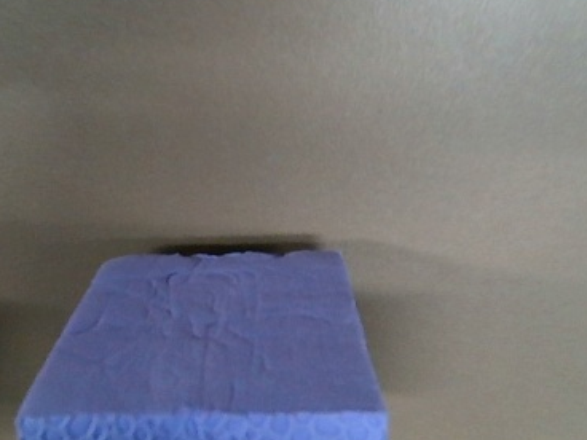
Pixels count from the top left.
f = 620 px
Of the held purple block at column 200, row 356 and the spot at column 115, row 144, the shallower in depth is the held purple block at column 200, row 356.
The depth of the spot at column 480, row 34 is 143 millimetres.
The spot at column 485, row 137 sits 153 millimetres from the camera.
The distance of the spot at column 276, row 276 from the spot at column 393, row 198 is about 38 millimetres.
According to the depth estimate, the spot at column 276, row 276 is 143 millimetres from the camera.
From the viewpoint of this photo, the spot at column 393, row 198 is 159 millimetres away.
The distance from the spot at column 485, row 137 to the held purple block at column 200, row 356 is 88 millimetres.
